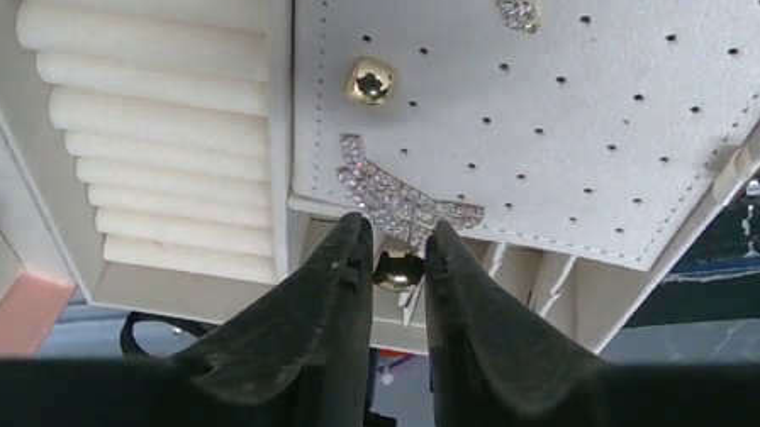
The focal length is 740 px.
**What's the approach distance from the fingertips to the tiny gold stud @ 374,75 (inches)? Just the number.**
1.1

**What's the lateral misalignment of the tiny gold stud @ 374,75 relative to the jaws (inches)? Just the number. Count right as positive.**
-0.2

